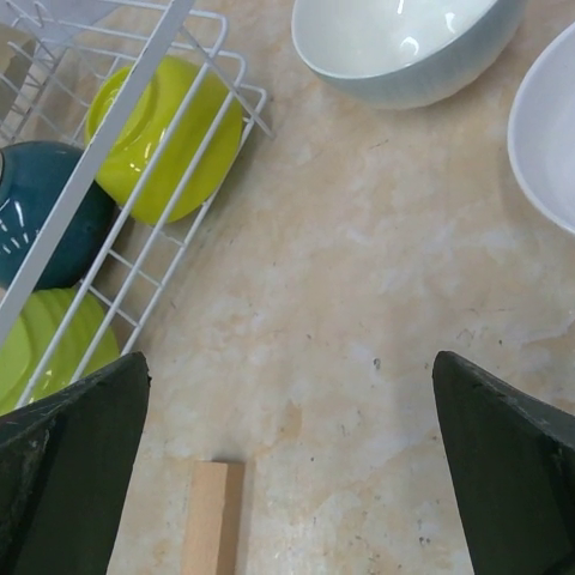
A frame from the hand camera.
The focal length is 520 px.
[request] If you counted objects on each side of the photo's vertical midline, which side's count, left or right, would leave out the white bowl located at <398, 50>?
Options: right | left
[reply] left
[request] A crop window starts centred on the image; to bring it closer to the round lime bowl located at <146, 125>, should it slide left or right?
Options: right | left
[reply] left
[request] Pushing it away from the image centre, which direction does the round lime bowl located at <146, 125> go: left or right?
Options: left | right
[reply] left
